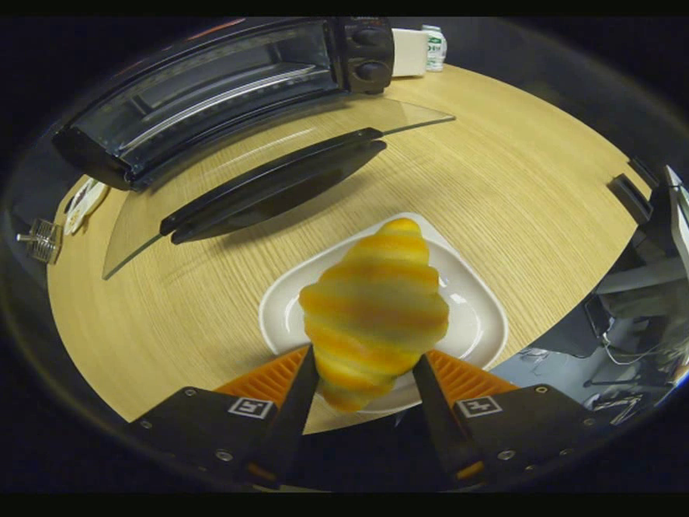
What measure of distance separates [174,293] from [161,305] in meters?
0.023

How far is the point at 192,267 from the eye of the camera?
0.187m

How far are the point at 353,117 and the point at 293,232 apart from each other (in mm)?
141

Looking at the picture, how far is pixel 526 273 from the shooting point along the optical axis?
0.501ft

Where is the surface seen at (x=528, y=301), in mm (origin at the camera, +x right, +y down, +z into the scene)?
(134, 35, 149)

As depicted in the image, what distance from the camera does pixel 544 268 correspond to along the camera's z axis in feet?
0.495

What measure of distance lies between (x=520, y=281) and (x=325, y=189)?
15.7cm

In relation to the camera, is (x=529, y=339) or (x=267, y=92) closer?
(x=529, y=339)

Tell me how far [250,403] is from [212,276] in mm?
136

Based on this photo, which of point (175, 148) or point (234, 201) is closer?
point (234, 201)

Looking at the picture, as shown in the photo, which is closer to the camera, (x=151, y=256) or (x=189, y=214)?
(x=189, y=214)

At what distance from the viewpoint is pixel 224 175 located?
212 millimetres

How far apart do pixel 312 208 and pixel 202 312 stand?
0.128 m

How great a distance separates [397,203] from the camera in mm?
177

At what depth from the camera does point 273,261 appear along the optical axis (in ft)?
0.587

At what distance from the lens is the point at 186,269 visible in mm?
187

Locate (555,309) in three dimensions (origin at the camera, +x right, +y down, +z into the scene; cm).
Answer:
(16.2, 4.5, 14.3)

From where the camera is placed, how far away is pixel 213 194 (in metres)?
0.123

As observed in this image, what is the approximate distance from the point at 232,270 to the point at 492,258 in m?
0.191

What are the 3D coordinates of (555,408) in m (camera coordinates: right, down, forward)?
(0.069, 0.058, 0.047)

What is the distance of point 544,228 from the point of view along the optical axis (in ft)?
0.512
